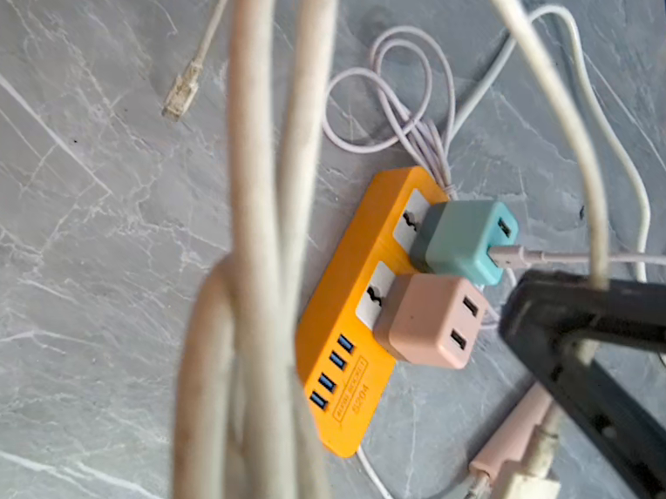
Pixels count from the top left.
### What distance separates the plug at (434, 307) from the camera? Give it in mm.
approximately 296 mm

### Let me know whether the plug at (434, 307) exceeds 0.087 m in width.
no

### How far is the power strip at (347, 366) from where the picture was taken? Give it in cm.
approximately 31 cm

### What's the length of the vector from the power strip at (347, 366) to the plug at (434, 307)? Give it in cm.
approximately 5 cm

